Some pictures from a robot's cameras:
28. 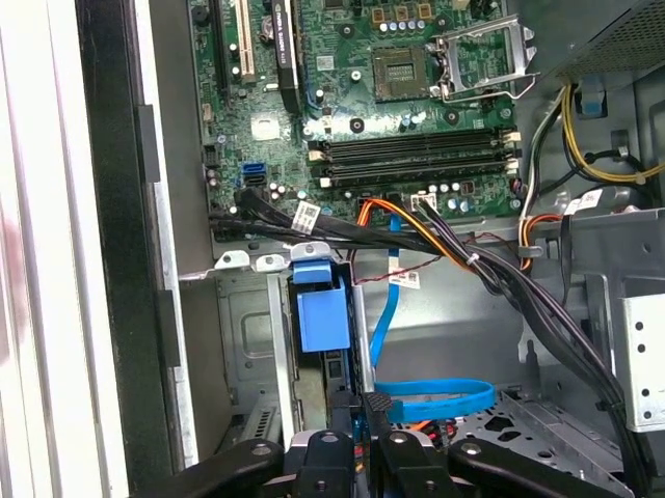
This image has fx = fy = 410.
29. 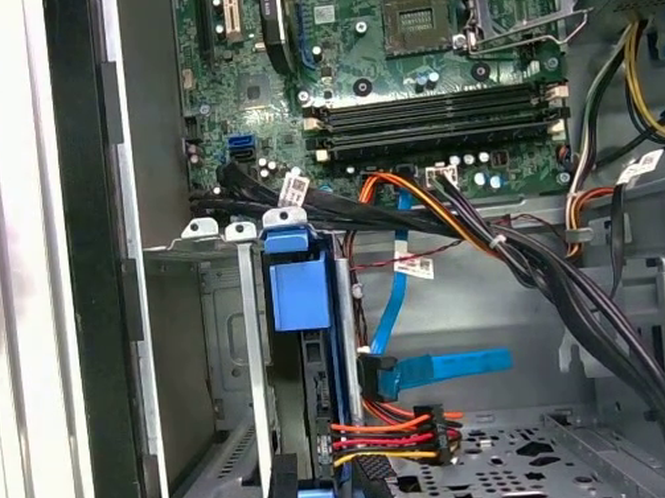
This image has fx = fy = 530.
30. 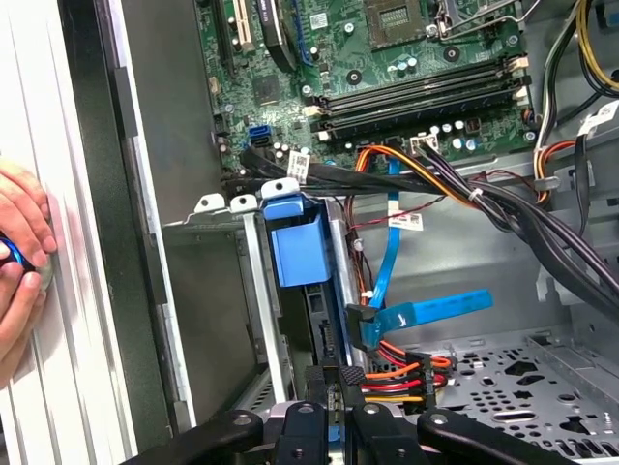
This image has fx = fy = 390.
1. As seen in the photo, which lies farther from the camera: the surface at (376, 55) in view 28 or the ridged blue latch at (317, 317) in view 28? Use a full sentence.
Of the two, the surface at (376, 55) in view 28 and the ridged blue latch at (317, 317) in view 28, the farther is the surface at (376, 55) in view 28.
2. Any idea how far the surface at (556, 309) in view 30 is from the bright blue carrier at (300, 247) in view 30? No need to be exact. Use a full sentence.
The distance separating the surface at (556, 309) in view 30 and the bright blue carrier at (300, 247) in view 30 is roughly 0.24 metres.
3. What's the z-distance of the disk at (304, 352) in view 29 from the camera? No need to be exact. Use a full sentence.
Looking through the camera, the disk at (304, 352) in view 29 is about 0.21 metres away.
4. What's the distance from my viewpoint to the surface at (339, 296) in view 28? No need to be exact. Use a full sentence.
The distance between the camera and the surface at (339, 296) in view 28 comes out to 0.18 metres.
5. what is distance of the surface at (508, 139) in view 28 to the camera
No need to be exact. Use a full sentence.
Judging by eye, the surface at (508, 139) in view 28 is 0.31 metres from the camera.
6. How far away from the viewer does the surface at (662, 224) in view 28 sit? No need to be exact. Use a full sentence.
The surface at (662, 224) in view 28 is at a depth of 0.20 metres.
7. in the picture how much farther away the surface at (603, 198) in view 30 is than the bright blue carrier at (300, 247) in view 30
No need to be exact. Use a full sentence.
The range offset of the surface at (603, 198) in view 30 beyond the bright blue carrier at (300, 247) in view 30 is 0.04 metres.
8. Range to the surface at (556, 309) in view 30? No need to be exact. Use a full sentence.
From where the picture was taken, the surface at (556, 309) in view 30 is about 0.30 metres away.
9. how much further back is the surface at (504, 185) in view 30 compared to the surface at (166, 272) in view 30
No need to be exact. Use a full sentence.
The surface at (504, 185) in view 30 is more remote from the camera than the surface at (166, 272) in view 30 by 0.12 metres.
